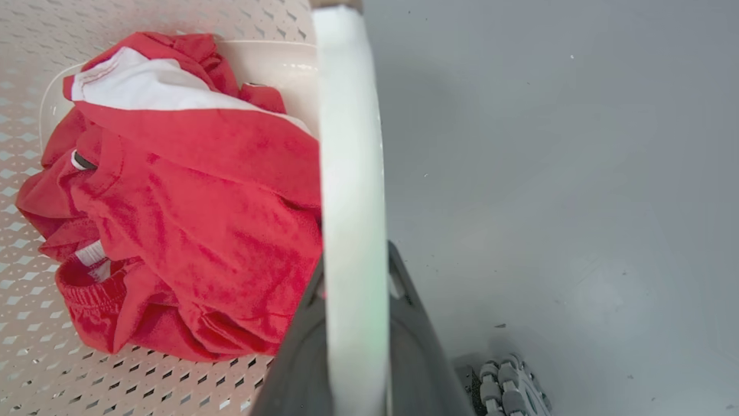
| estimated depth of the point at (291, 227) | 8.2 inches. |
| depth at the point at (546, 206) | 10.1 inches. |
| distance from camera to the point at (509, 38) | 9.7 inches. |
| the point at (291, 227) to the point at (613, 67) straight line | 8.5 inches. |
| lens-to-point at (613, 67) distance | 9.3 inches. |
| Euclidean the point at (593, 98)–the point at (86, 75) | 12.2 inches. |
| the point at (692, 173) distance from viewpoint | 9.4 inches. |
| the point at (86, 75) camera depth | 8.6 inches. |
